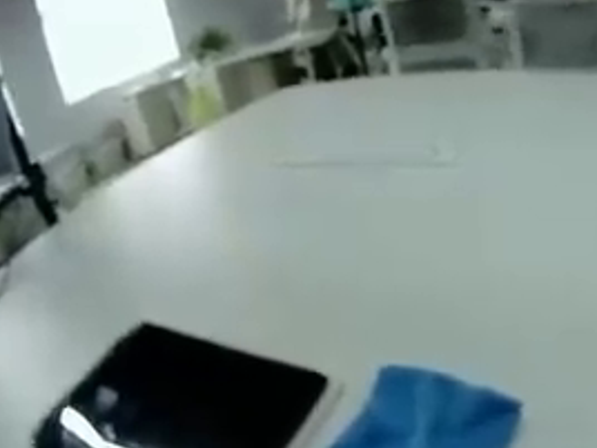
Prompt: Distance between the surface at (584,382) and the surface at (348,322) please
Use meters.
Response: 0.17 meters

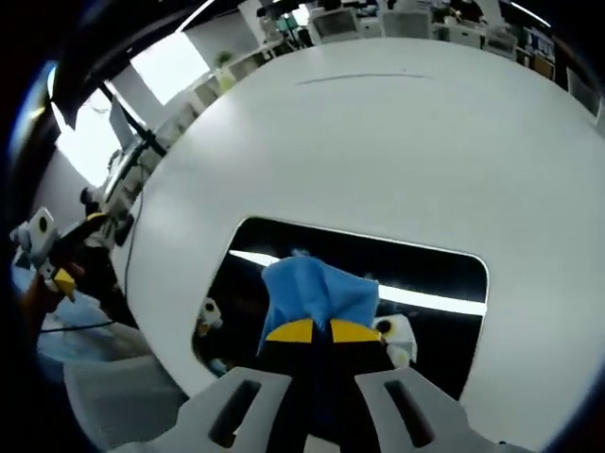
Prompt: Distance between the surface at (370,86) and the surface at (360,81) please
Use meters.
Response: 0.04 meters

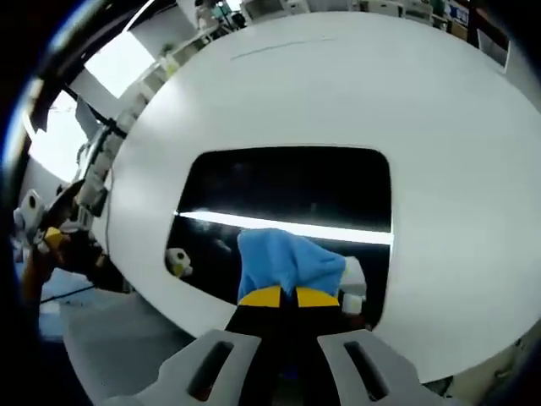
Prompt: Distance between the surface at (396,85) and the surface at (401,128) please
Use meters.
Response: 0.10 meters

